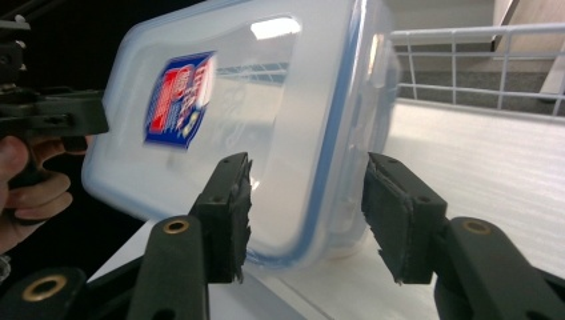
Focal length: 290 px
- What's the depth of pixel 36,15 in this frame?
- Roughly 84.3 cm.
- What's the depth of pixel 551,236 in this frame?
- Roughly 28.9 cm.
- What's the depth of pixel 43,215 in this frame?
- Roughly 25.7 cm.
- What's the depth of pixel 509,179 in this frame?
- Roughly 34.4 cm.
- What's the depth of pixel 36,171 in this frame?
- Roughly 25.0 cm.
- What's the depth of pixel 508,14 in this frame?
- Roughly 146.6 cm.
